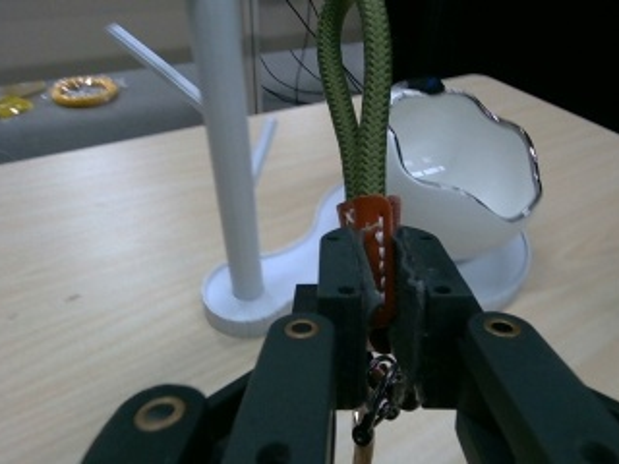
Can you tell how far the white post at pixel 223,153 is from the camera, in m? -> 0.204 m
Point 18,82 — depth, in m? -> 1.346 m
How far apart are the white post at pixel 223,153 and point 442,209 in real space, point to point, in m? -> 0.125 m
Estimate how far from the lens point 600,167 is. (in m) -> 0.472 m
